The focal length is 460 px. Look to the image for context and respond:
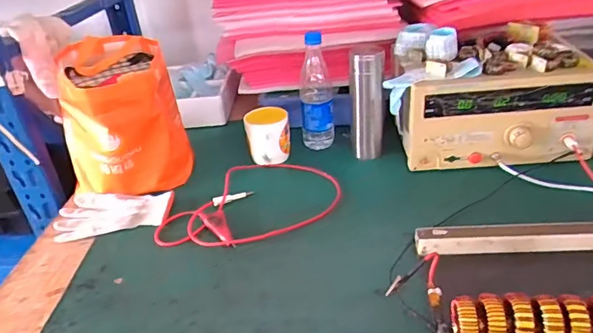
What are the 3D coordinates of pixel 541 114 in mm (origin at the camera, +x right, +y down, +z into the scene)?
(398, -84, 755)

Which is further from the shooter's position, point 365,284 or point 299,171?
point 299,171

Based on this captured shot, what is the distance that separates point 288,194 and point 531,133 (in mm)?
434

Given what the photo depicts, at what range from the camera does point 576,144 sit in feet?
2.538

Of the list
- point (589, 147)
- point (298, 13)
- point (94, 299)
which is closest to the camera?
point (94, 299)

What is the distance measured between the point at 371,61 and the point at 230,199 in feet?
1.114

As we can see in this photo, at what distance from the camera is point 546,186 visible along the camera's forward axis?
743 millimetres

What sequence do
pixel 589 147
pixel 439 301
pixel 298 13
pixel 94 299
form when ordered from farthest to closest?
pixel 298 13 > pixel 589 147 > pixel 94 299 > pixel 439 301

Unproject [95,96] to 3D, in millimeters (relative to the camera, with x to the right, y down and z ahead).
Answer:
(-308, -107, 711)

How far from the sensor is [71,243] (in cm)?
73.3

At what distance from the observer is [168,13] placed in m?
1.313

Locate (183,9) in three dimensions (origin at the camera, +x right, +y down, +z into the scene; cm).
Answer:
(-31.8, -44.1, 130.2)

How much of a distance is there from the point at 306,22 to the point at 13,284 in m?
0.730

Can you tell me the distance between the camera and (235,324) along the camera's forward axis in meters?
0.565

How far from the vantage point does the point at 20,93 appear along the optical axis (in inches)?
30.47

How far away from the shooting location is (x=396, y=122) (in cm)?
86.3

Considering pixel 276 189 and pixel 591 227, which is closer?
pixel 591 227

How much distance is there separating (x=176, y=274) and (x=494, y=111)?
1.884 feet

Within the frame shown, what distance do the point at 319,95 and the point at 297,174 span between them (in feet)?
0.543

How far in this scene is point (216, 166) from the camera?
104.0 cm

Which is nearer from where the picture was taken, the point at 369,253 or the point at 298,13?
the point at 369,253

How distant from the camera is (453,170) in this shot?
83.2cm

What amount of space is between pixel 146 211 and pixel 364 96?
42.9 centimetres
